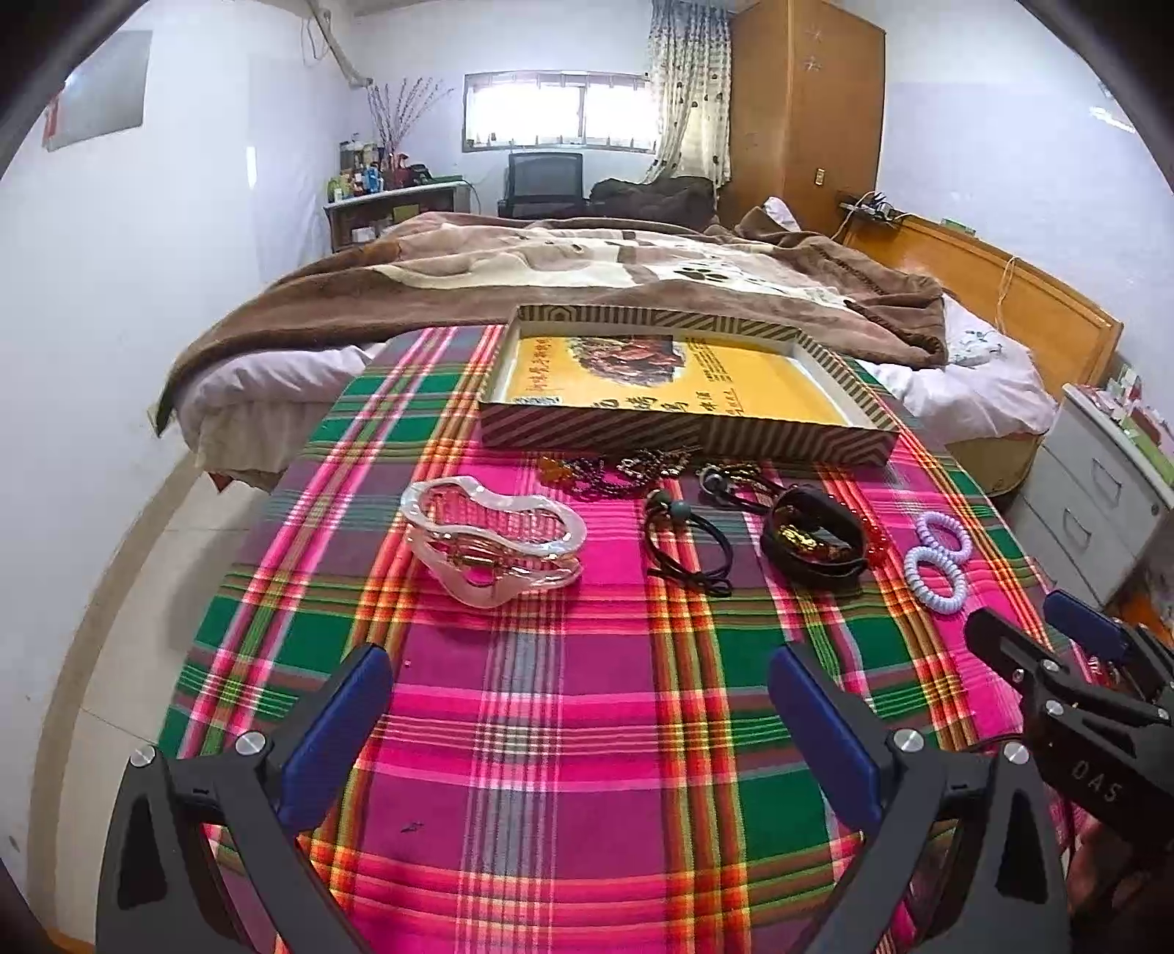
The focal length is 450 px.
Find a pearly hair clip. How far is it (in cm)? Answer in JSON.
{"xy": [491, 548], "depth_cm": 19.3}
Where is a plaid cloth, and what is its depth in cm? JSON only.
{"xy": [580, 770], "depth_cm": 15.2}
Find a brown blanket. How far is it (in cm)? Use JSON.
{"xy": [442, 266], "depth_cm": 74.3}
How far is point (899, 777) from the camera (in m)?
0.05
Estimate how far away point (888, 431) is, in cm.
28.8
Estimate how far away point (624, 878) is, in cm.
11.9
